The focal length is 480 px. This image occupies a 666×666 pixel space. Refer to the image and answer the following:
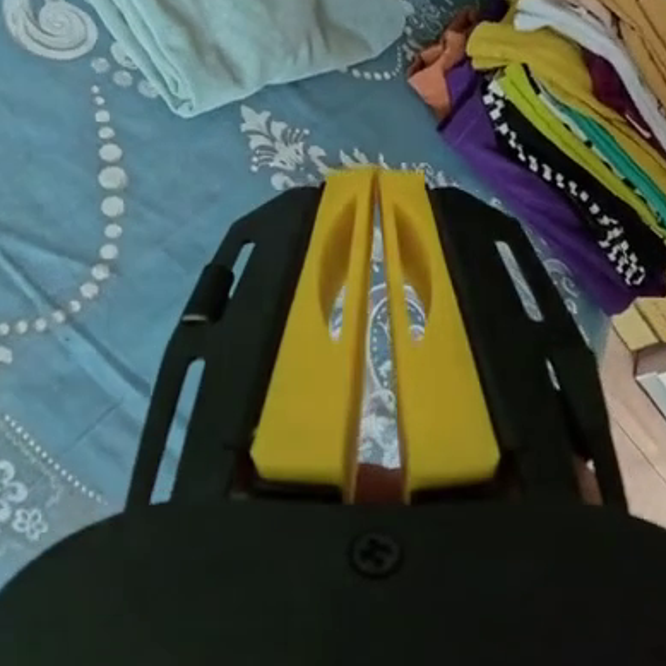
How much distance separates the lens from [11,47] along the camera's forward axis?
0.35 meters

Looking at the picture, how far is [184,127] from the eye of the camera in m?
0.44

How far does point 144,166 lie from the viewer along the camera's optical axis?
41.1cm

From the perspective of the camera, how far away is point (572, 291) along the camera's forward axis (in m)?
0.71

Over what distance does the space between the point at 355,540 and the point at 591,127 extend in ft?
2.22

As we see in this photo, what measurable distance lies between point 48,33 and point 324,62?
0.33m

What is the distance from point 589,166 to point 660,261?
198 mm

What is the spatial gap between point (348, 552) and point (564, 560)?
0.086 ft

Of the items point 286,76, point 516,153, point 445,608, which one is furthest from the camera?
point 516,153

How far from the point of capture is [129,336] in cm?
38.1

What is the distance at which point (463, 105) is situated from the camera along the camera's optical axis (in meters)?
0.59

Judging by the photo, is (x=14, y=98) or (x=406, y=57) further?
(x=406, y=57)

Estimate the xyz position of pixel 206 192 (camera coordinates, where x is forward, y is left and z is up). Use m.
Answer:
(0.440, 0.123, 0.129)

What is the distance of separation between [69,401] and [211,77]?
0.32 m

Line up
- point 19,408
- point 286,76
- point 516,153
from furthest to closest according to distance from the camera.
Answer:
1. point 516,153
2. point 286,76
3. point 19,408

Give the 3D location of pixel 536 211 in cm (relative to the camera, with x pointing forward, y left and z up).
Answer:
(65.5, -30.2, 16.9)

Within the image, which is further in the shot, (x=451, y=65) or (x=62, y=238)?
(x=451, y=65)

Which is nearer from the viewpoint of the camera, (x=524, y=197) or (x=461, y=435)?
(x=461, y=435)

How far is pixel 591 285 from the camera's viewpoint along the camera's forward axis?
69.7 cm

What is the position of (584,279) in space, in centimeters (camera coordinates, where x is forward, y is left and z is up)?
(69.5, -39.5, 6.7)

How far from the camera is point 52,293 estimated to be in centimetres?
35.3

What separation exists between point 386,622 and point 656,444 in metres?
2.74

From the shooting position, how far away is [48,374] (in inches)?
13.45
